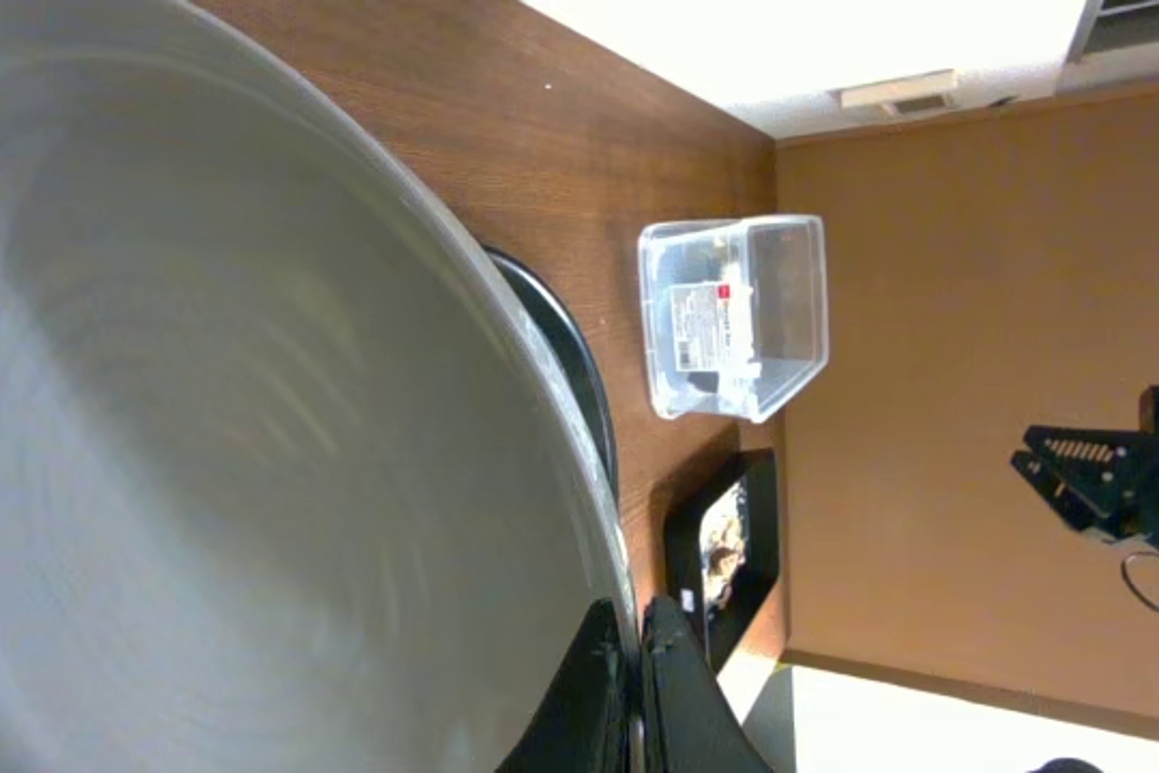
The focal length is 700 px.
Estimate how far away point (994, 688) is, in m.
1.026
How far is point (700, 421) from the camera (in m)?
0.786
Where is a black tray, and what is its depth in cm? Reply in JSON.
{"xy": [760, 522], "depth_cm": 92.5}
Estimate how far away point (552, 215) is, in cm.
52.3
